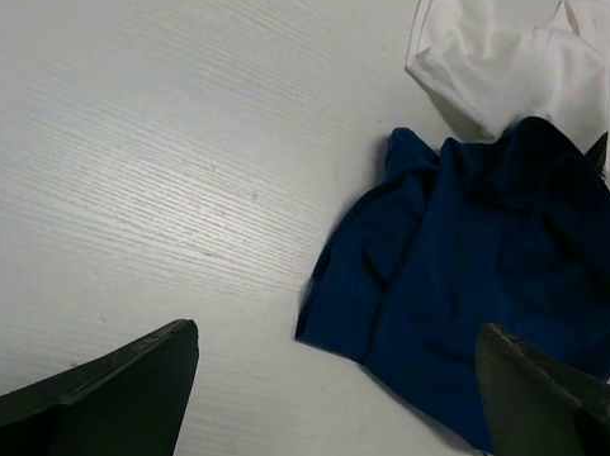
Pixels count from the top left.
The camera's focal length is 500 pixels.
the white cloth located at (587,72) camera distance = 42.2 cm.
the white cloth located at (587,72) left/right of gripper = Right.
